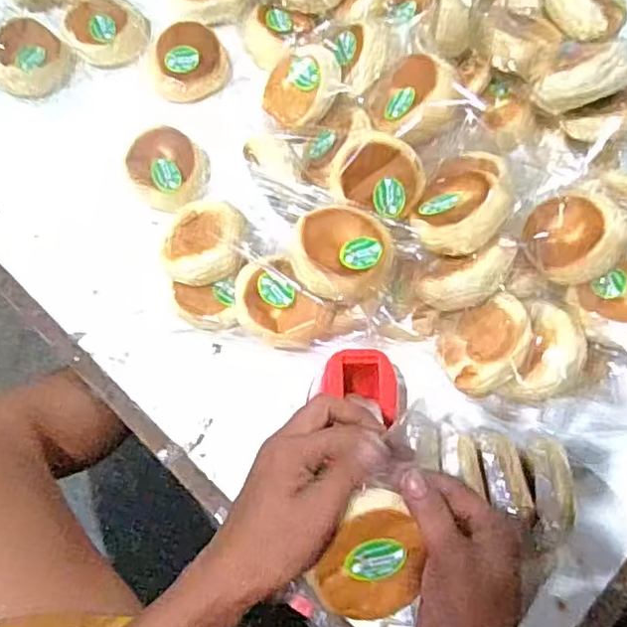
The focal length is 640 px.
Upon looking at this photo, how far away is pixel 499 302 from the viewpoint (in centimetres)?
61.3

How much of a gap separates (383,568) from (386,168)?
1.216 feet

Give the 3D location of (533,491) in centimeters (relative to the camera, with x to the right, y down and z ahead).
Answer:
(17.9, 14.8, 54.5)

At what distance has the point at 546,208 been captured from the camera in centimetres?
64.9

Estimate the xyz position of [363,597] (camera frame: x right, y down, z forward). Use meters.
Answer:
(0.030, 0.182, 0.406)

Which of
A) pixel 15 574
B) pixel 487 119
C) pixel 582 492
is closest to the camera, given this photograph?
pixel 15 574

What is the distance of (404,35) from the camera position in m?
0.754

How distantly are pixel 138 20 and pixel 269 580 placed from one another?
67.7 centimetres

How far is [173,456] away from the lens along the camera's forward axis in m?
0.605

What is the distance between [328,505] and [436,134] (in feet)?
1.542

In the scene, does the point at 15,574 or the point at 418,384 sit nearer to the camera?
the point at 15,574

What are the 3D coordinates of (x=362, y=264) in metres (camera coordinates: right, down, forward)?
(0.041, -0.043, 0.582)

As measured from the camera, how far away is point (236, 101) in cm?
75.5

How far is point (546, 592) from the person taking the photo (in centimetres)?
59.7

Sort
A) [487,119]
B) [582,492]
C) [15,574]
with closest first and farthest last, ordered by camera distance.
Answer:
1. [15,574]
2. [582,492]
3. [487,119]

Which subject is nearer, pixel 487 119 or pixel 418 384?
pixel 418 384

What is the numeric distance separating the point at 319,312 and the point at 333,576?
266 mm

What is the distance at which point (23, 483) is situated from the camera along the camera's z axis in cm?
51.9

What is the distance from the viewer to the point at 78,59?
0.746 meters

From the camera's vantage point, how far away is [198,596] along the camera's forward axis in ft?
1.167

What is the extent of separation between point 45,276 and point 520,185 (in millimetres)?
517

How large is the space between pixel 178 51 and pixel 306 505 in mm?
561

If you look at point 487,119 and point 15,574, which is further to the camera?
point 487,119
